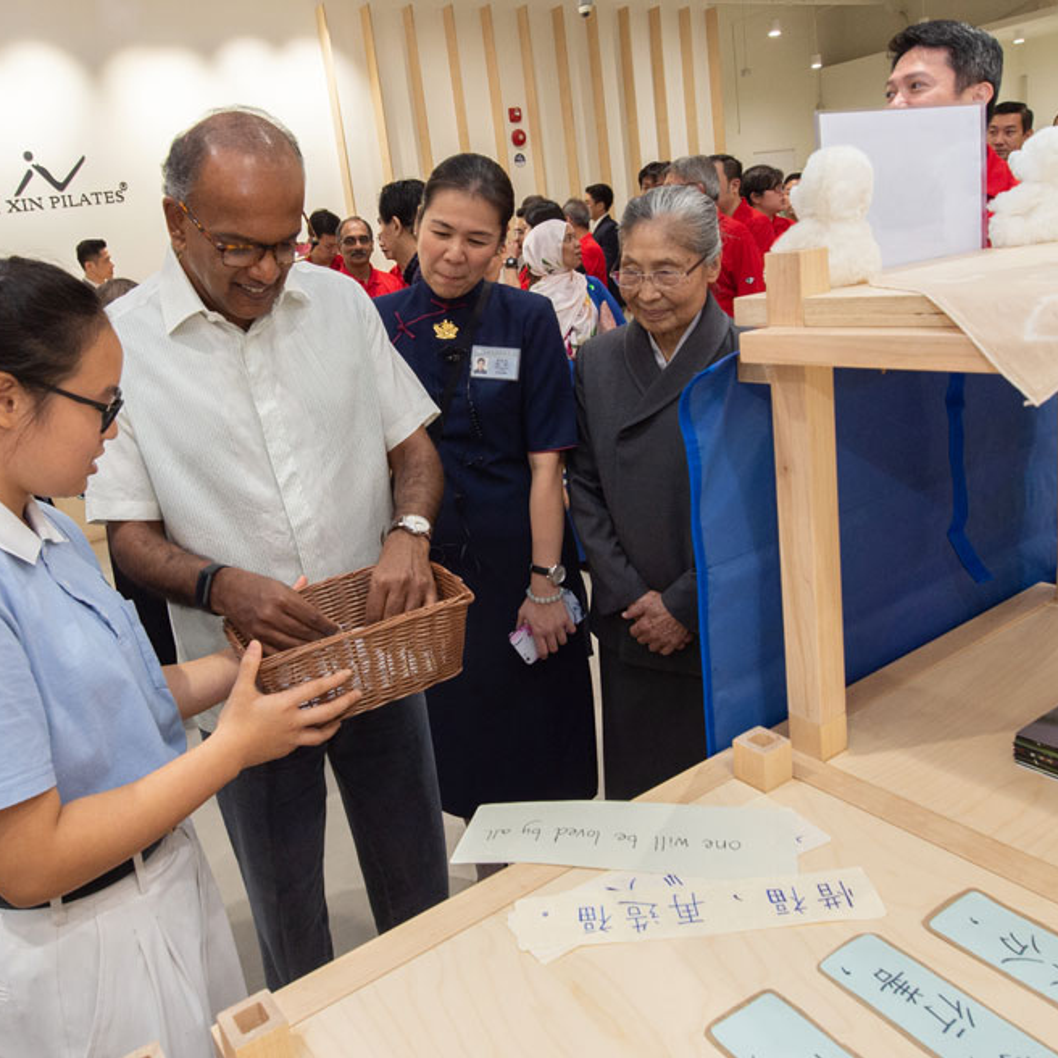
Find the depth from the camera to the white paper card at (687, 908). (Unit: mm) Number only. 976
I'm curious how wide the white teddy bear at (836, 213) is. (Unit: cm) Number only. 8.6
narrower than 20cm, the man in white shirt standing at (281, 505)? no
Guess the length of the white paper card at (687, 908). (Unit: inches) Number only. 12.0
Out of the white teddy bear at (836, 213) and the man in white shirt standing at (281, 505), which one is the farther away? man in white shirt standing
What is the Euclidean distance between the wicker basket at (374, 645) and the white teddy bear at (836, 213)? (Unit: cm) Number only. 61.4
